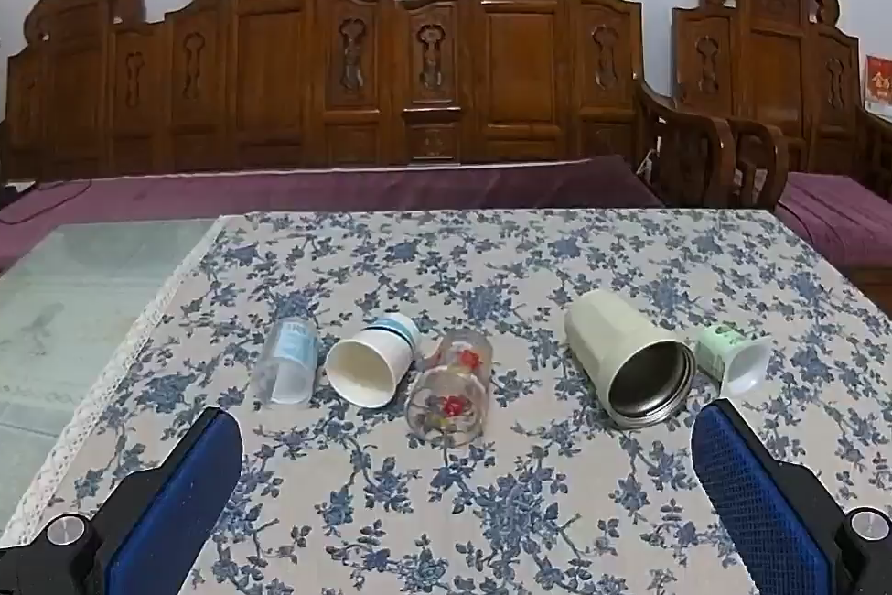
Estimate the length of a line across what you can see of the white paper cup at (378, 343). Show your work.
Actual size ≈ 9.5 cm
Edges: (346, 399), (396, 314)
Apparent size = sqrt((396 - 346)^2 + (399 - 314)^2) = 99 px
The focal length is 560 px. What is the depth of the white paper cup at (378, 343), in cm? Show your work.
Depth = focal length * actual size / apparent size = 560 * 9.5 / 99 = 53.7 cm
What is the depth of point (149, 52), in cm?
145.1
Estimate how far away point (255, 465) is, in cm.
42.8
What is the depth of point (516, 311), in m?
0.655
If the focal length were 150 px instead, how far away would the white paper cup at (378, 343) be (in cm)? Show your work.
Depth = focal length * actual size / apparent size = 150 * 9.5 / 99 = 14.4 cm
